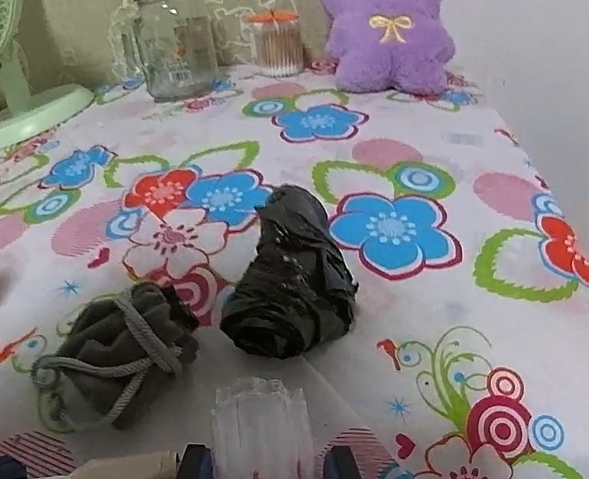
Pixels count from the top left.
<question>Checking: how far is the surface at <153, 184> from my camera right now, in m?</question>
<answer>About 0.337 meters</answer>
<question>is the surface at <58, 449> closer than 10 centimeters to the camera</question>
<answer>No</answer>
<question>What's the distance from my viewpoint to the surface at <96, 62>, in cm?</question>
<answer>About 61.8 centimeters</answer>
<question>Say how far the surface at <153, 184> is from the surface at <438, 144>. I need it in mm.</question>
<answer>About 228 millimeters</answer>
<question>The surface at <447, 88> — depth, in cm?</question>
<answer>About 48.4 centimeters</answer>
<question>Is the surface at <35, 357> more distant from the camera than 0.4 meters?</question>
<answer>No</answer>
